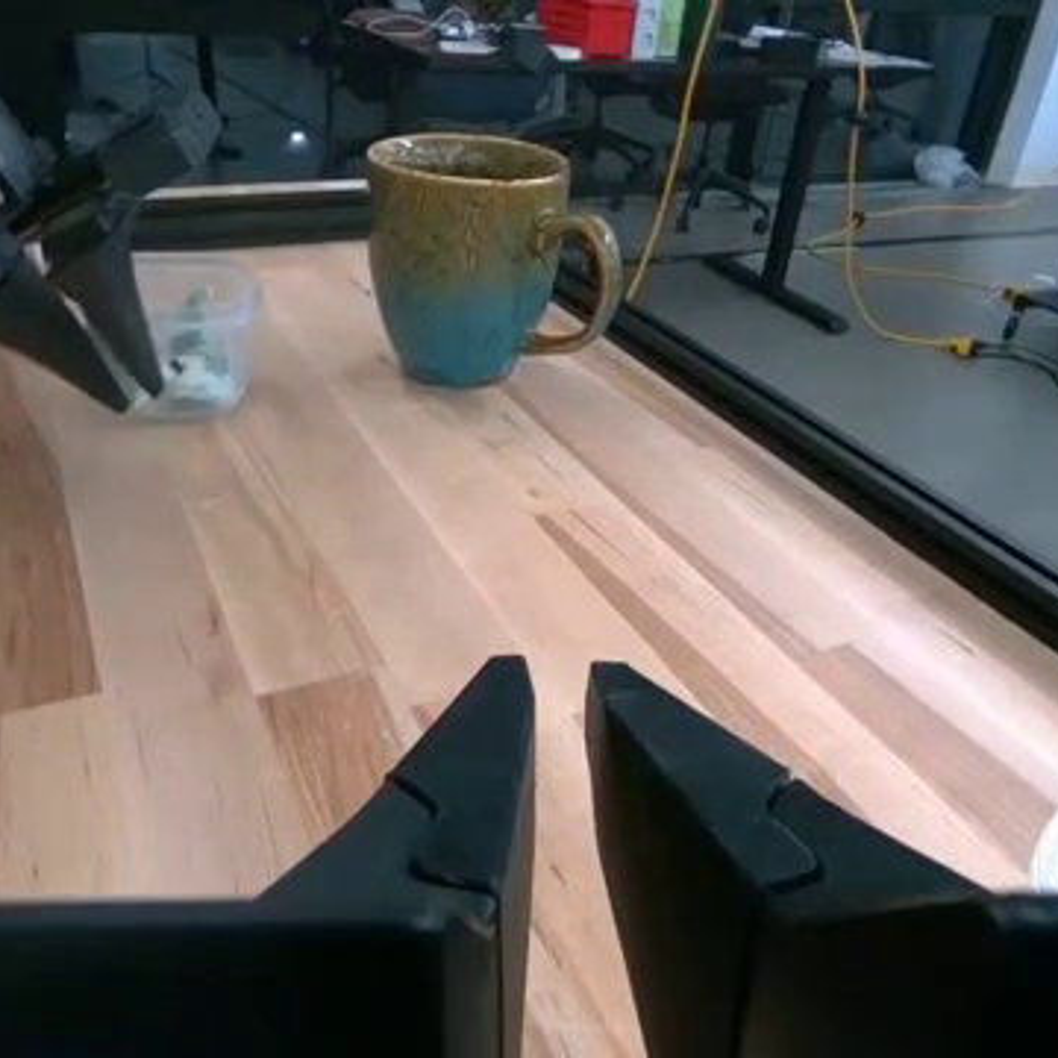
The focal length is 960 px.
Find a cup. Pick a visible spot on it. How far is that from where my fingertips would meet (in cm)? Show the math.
Where the fingertips would meet: at (573, 693), depth ≈ 10.9 cm
Cup: at (474, 221), depth ≈ 44.6 cm
Forward = object depth - fingertip depth = 44.6 - 10.9 = 33.7 cm
Right of the fingertips ≈ -1.3 cm
Down from the fingertips ≈ -16.3 cm
Total distance = sqrt(forward^2 + right^2 + down^2) = sqrt(33.7^2 + (-1.3)^2 + (-16.3)^2) = 37.5 cm
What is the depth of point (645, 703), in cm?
9.4
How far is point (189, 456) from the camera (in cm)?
43.5
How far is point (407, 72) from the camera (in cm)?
233.5
